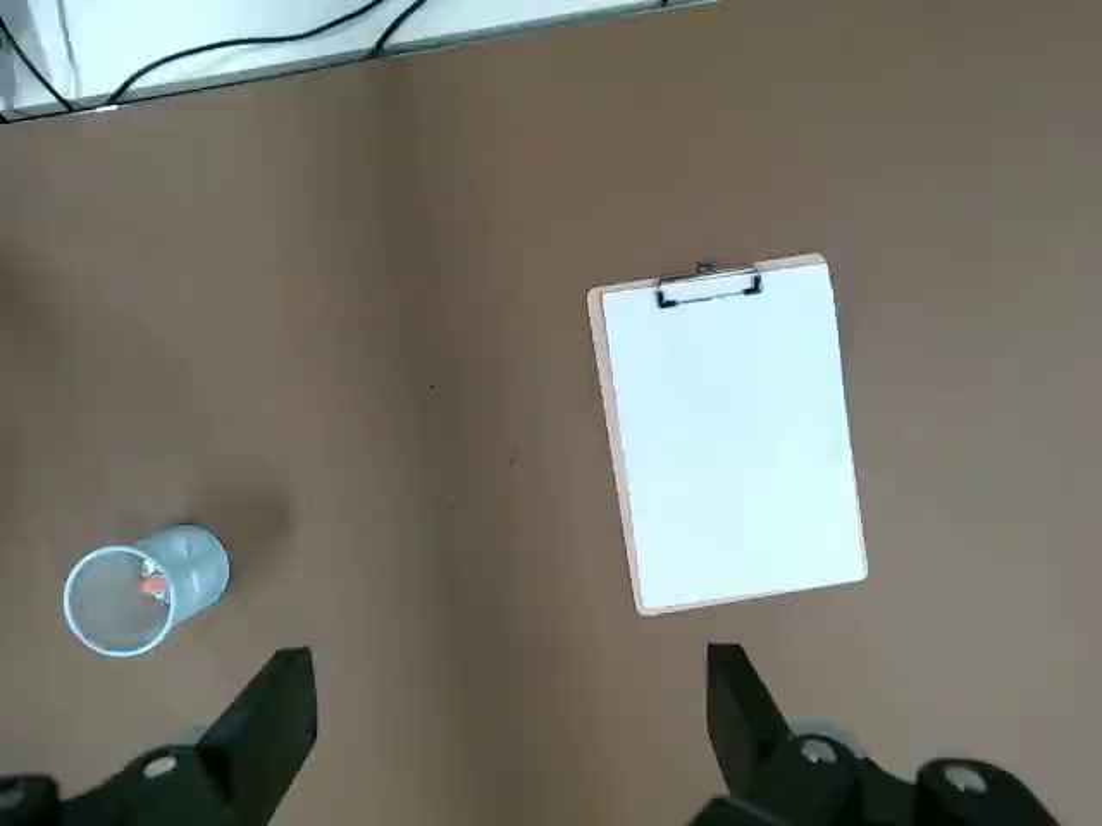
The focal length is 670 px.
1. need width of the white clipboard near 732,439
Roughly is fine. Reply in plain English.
The width across the white clipboard near 732,439 works out to 9 inches.
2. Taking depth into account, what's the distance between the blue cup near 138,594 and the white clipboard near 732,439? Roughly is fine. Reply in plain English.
The 3D distance between the blue cup near 138,594 and the white clipboard near 732,439 comes to 22 inches.
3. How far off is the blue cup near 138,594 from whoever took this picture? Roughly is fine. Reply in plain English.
The camera is separated from the blue cup near 138,594 by 23 inches.
